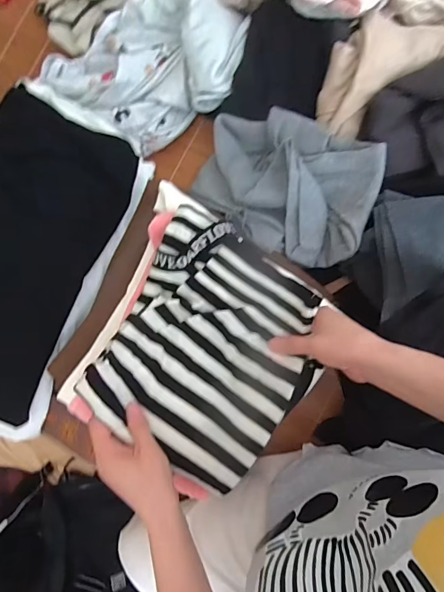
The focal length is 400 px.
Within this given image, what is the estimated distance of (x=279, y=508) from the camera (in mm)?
487

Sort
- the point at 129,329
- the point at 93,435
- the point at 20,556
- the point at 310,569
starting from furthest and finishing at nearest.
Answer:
the point at 20,556
the point at 129,329
the point at 93,435
the point at 310,569

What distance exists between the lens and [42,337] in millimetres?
611

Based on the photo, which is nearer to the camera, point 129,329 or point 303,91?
point 129,329

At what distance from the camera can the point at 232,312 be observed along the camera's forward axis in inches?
18.97

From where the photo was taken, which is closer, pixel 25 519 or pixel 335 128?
pixel 335 128

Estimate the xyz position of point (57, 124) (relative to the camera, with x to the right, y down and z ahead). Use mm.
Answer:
(-245, -252, 626)

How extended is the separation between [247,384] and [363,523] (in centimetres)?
19.1

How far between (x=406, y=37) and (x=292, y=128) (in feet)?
0.569

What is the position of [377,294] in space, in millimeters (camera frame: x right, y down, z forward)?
(213, -1, 546)

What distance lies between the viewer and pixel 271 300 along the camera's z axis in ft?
1.559

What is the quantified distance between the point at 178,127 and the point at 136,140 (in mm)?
72

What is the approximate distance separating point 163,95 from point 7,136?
24.9 cm

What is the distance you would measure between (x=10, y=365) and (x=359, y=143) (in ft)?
2.014

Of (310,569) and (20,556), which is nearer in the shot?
(310,569)

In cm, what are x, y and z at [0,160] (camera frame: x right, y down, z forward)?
(-34.2, -20.7, 64.9)

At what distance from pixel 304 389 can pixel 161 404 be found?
6.56 inches

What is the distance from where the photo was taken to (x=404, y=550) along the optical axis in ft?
0.862

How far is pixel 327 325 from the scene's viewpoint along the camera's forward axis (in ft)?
1.424

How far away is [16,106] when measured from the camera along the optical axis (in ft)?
2.138

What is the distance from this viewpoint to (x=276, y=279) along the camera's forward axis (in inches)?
19.03

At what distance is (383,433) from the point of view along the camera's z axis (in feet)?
1.629

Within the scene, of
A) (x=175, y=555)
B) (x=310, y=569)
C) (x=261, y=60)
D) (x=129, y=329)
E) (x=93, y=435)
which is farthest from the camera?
(x=261, y=60)
